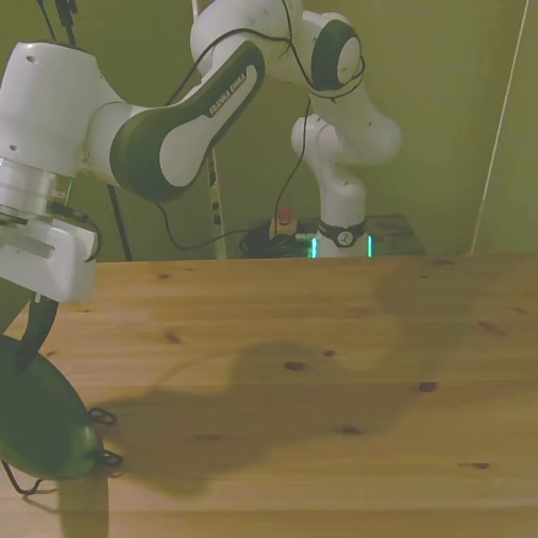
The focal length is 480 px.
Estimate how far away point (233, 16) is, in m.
0.607
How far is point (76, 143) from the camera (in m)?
0.508
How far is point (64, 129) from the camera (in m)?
0.484
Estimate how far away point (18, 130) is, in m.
0.470
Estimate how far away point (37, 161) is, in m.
0.479
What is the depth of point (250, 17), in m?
0.620
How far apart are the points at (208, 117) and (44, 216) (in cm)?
20.8
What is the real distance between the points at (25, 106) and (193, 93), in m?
0.173
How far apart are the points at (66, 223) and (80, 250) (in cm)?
3.5
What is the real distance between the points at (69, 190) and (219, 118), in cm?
18.8
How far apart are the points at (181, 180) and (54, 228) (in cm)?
14.0
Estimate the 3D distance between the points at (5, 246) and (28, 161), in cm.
9.9
